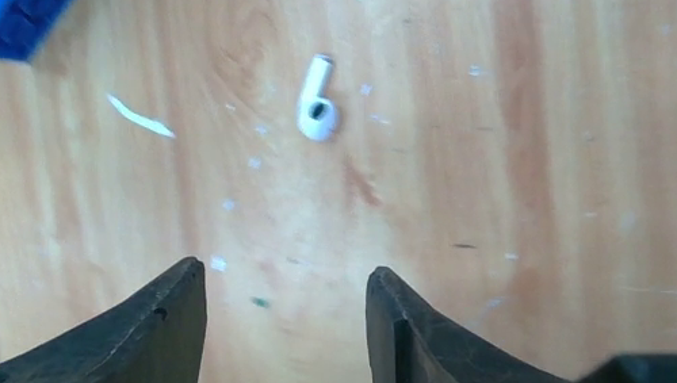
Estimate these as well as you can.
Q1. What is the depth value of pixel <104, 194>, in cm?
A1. Depth: 25.8 centimetres.

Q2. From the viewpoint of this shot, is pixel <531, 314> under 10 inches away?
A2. yes

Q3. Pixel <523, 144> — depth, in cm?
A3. Depth: 21.3 centimetres.

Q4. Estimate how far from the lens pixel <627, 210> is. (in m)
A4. It's about 0.207 metres away.

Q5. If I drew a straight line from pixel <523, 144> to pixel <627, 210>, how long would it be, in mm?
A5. ~42 millimetres

